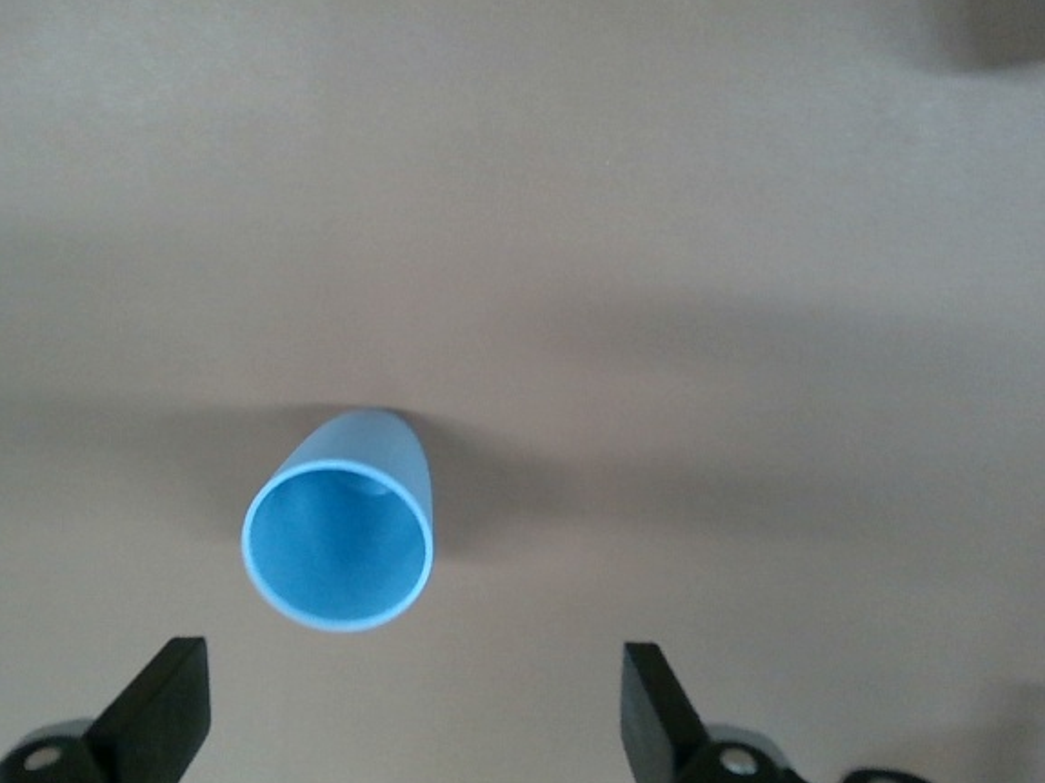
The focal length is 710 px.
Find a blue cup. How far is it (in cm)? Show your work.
Location: (337, 535)
Edges: (337, 416), (337, 631)
Span in the image = 631 - 416 = 215 px
Real span ≈ 10.2 cm
Distance = focal length · real span / span in the image = 710 · 10.2 / 215 = 33.7 cm
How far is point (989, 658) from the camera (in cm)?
42.9
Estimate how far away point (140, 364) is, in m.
0.37
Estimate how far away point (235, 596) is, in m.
0.42
